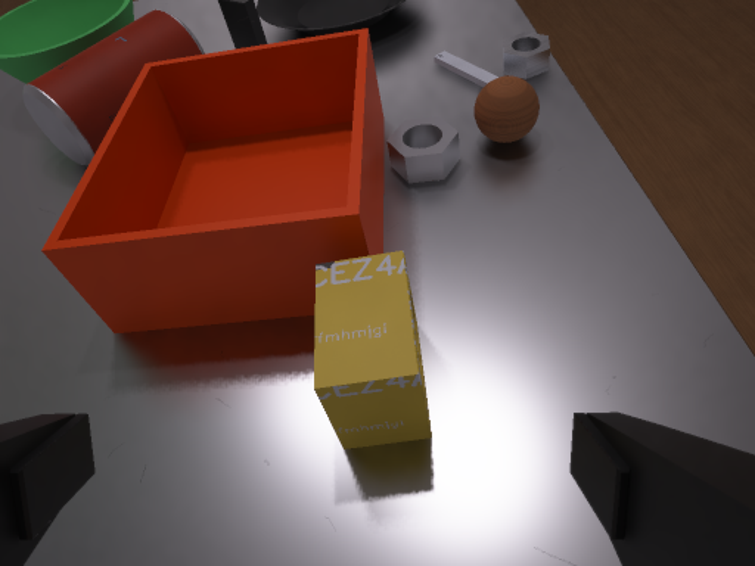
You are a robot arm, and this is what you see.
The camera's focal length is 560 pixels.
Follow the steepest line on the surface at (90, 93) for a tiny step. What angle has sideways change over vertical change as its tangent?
~37°
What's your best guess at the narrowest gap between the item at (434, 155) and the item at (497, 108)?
~1.6 cm
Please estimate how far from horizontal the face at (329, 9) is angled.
~0°
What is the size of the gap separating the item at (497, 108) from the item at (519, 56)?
~4.9 cm
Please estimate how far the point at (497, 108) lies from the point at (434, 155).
~4.7 cm
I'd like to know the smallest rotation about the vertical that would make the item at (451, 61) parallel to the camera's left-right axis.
~55°
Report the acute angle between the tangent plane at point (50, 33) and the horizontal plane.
~61°
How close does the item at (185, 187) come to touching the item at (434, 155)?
~0.5 cm
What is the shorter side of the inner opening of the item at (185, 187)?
~13.8 cm
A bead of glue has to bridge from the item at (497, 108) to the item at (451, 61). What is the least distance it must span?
~3.8 cm
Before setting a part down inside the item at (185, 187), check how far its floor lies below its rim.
~6.1 cm
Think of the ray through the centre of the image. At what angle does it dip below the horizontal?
~48°
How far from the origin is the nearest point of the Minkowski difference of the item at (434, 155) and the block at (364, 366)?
~10.8 cm
